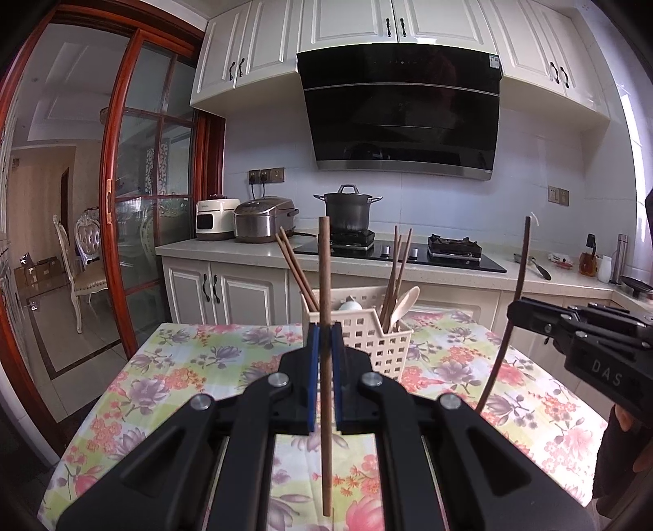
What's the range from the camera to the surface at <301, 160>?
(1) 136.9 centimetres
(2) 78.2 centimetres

1

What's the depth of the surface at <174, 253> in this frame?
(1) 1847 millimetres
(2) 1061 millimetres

2

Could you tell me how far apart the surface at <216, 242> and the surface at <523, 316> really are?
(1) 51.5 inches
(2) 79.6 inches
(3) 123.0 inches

1

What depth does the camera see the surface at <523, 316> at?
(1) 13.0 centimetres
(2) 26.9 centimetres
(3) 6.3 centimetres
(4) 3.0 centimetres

1

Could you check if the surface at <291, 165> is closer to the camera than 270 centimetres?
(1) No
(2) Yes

2

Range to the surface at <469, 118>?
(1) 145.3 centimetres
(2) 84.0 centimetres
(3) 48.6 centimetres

2

